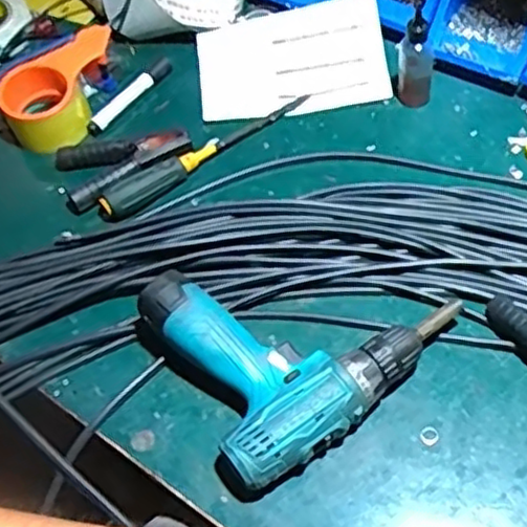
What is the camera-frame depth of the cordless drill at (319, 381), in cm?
62.2
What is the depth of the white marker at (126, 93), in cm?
83.2
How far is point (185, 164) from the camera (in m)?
0.750
